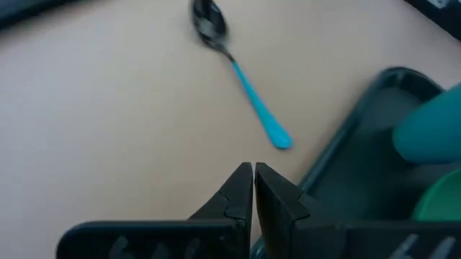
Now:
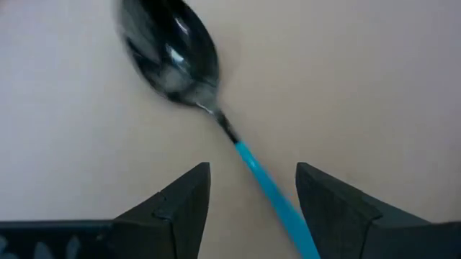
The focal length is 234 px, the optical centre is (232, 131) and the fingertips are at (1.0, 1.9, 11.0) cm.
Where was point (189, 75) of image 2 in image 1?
[215, 30]
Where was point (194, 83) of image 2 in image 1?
[219, 35]
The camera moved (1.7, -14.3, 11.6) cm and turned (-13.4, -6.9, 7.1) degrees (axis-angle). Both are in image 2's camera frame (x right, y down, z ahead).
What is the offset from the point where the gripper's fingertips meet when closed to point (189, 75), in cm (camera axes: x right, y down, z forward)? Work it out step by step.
Same point in image 1: (215, 30)
Lens distortion: small
Without the rotation = (215, 30) rotated by (13.4, 6.9, -7.1) degrees = (225, -41)
Shift in y = -41 - 75 = -116 px
Pixels from centre = -41 - 131 = -172 px
Depth = (focal length * move down - pixels from centre * move ahead) / shift = (234 * (-14.3) - (-172) * 11.6) / (-116) = (-3346.2 - (-1995.2)) / (-116) = -1351 / (-116) = 11.6 cm
Right of the camera = (x - centre x) * depth / focal length = (189 - 232) * 11.6 / 234 = -2.1 cm
Down from the camera = (y - centre y) * depth / focal length = (75 - 131) * 11.6 / 234 = -2.8 cm
From the fingertips = (right, down, depth) - fingertips = (-2.1, -2.8, 11.6) - (1.0, 1.9, 11.0) = (-3.1, -4.7, 0.6) cm
Would the fingertips close on that exact spot? no
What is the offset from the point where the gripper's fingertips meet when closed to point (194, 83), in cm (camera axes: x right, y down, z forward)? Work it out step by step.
Same point in image 1: (219, 35)
Lens distortion: small
Without the rotation = (219, 35) rotated by (13.4, 6.9, -7.1) degrees = (230, -36)
Shift in y = -36 - 83 = -119 px
Pixels from centre = -36 - 131 = -167 px
Depth = (focal length * move down - pixels from centre * move ahead) / shift = (234 * (-14.3) - (-167) * 11.6) / (-119) = (-3346.2 - (-1937.2)) / (-119) = -1409 / (-119) = 11.8 cm
Right of the camera = (x - centre x) * depth / focal length = (194 - 232) * 11.8 / 234 = -1.9 cm
Down from the camera = (y - centre y) * depth / focal length = (83 - 131) * 11.8 / 234 = -2.4 cm
From the fingertips = (right, down, depth) - fingertips = (-1.9, -2.4, 11.8) - (1.0, 1.9, 11.0) = (-2.9, -4.3, 0.8) cm
Would the fingertips close on that exact spot? no
